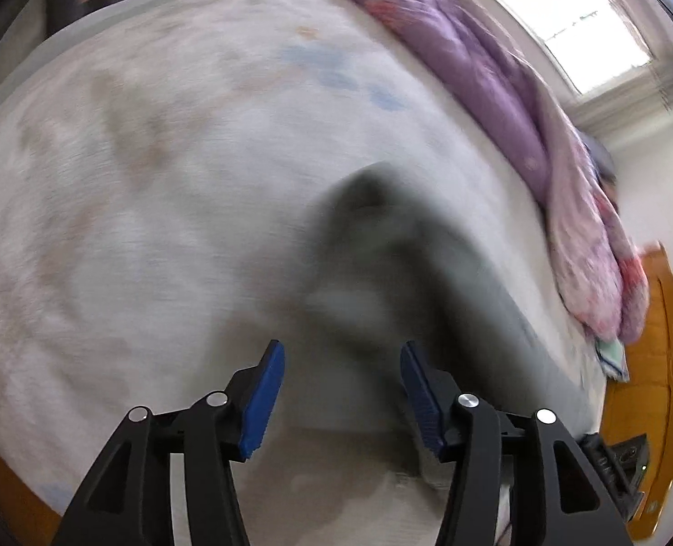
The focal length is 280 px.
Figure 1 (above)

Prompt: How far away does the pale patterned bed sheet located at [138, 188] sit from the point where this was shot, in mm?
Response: 161

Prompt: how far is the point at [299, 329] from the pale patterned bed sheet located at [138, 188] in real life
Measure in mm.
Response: 163

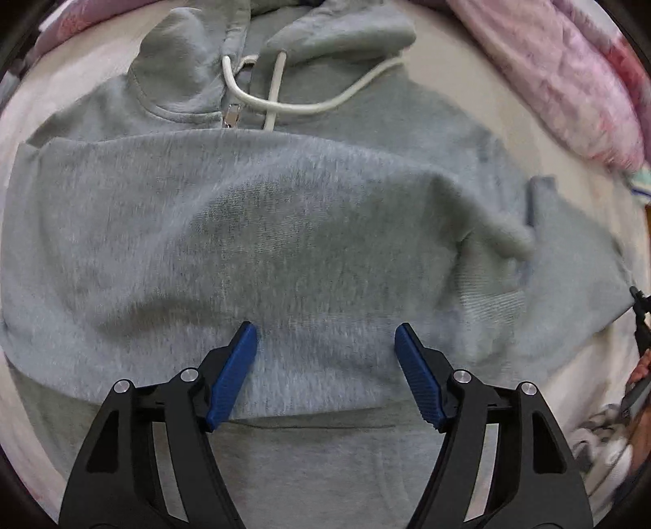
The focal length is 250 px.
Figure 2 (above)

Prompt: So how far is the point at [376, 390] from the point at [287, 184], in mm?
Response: 106

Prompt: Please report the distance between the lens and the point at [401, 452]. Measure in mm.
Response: 120

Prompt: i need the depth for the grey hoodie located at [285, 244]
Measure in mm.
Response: 110

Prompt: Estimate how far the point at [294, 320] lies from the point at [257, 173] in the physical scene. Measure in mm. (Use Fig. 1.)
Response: 121

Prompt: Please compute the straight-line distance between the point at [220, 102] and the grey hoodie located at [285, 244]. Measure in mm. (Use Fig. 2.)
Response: 106

